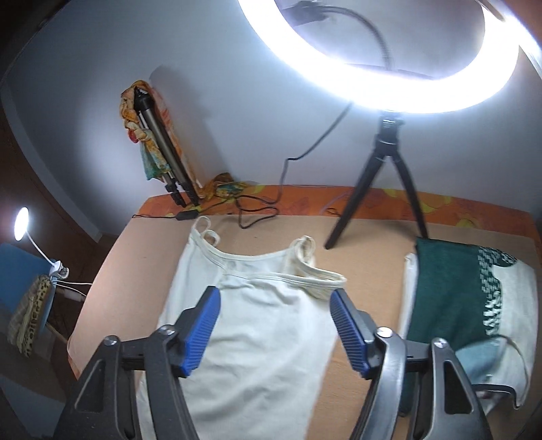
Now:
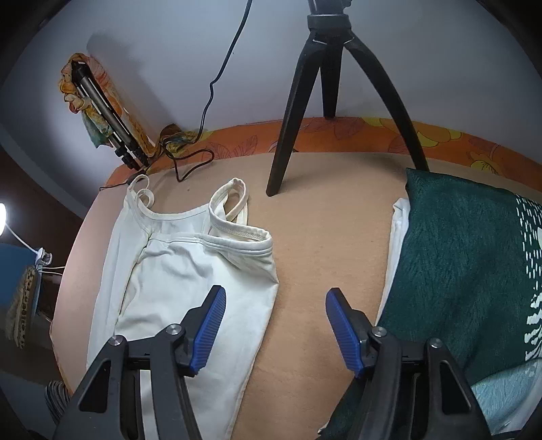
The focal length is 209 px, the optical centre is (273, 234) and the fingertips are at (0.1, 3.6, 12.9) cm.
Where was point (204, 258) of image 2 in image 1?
[289, 291]
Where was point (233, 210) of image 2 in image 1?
[305, 258]
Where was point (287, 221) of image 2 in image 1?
[342, 267]
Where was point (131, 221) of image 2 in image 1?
[200, 257]
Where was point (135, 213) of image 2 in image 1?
[204, 250]
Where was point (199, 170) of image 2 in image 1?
[262, 221]
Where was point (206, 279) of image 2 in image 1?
[292, 306]
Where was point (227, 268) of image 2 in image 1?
[308, 298]
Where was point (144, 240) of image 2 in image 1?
[220, 275]
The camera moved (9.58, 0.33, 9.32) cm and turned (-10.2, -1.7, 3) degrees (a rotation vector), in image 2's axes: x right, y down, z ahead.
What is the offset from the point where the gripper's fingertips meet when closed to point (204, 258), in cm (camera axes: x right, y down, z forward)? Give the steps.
Match in image 1: (289, 291)
Lens distortion: small
With the camera's turn undone = (289, 291) rotated by (10.2, 1.7, -3) degrees = (297, 252)
Parallax in x = 297 − 204 = 93 px
Pixels from centre = 297 − 273 = 24 px
Depth = (focal length × move right − pixels from centre × move ahead) ÷ parallax = (209 × 9.58 − 24 × 9.32) ÷ 93 = (2002.22 − 223.68) ÷ 93 = 1778.54 ÷ 93 = 19.1 cm
Right of the camera ≈ -6.6 cm
Down from the camera ≈ 2.3 cm
From the fingertips = (right, down, depth) − fingertips = (-6.6, 2.3, 19.1) − (0.1, 3.6, 12.9) = (-6.7, -1.3, 6.2) cm
Would closing now pinch that exact spot? no
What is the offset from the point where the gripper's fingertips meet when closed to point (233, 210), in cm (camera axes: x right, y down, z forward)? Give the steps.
Match in image 1: (305, 258)
Lens distortion: small
With the camera's turn undone = (305, 258) rotated by (10.2, 1.7, -3) degrees = (311, 219)
Parallax in x = 311 − 233 = 78 px
Pixels from centre = 311 − 273 = 38 px
Depth = (focal length × move right − pixels from centre × move ahead) ÷ parallax = (209 × 9.58 − 38 × 9.32) ÷ 78 = (2002.22 − 354.16) ÷ 78 = 1648.06 ÷ 78 = 21.1 cm
Right of the camera ≈ -4.2 cm
Down from the camera ≈ -2.5 cm
From the fingertips = (right, down, depth) − fingertips = (-4.2, -2.5, 21.1) − (0.1, 3.6, 12.9) = (-4.3, -6.1, 8.2) cm
Would closing now pinch that exact spot? no
